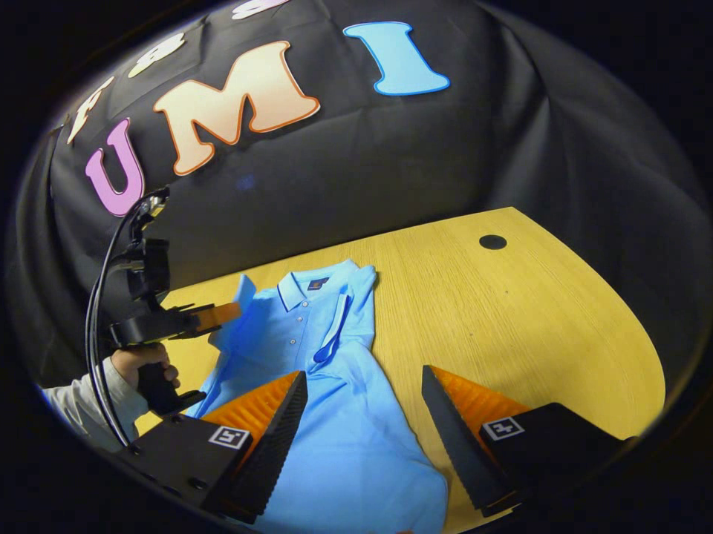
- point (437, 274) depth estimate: 14.9 in
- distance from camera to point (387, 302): 14.1 in
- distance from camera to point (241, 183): 17.0 in
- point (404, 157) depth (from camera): 17.3 in
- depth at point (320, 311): 14.1 in
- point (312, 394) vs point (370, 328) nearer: Point (312, 394)
